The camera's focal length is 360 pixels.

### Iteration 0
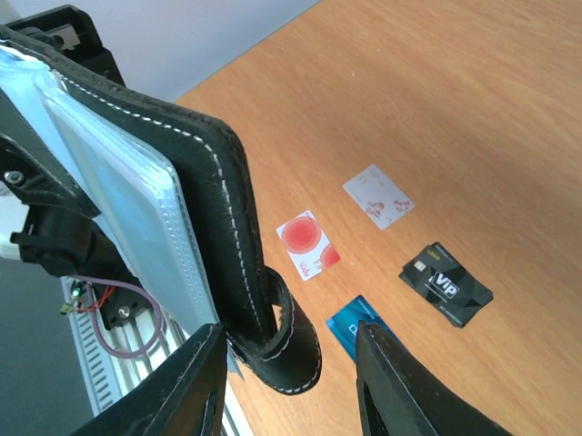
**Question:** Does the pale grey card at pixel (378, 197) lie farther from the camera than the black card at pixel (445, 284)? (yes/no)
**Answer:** yes

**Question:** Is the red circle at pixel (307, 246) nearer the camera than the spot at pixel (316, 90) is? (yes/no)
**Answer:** yes

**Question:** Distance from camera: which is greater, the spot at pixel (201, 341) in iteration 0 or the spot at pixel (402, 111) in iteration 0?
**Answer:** the spot at pixel (402, 111) in iteration 0


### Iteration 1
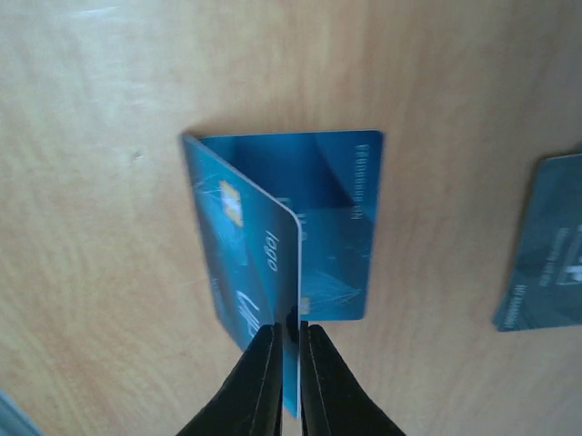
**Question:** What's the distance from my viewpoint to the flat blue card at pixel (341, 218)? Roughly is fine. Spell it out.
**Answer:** five inches

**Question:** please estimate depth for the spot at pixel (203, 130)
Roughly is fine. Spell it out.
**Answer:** four inches

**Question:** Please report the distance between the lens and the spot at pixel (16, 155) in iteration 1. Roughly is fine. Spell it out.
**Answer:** four inches

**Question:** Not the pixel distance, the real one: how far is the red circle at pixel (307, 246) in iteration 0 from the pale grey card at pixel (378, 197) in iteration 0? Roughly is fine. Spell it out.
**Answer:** four inches

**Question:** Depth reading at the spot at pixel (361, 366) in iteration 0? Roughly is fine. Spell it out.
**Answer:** four inches

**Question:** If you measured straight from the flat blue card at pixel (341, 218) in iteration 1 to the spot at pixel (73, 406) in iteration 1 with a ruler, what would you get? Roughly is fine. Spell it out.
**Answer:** eight inches

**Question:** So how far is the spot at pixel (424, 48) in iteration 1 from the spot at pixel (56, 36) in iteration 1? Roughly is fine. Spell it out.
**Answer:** four inches

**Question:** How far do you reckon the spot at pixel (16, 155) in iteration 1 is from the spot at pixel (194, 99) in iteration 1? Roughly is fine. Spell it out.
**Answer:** two inches

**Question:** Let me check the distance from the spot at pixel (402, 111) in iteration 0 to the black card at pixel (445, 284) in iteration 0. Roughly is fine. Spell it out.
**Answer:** ten inches

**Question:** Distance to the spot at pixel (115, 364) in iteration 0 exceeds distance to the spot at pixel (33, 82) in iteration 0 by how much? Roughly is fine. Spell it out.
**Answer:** fourteen inches

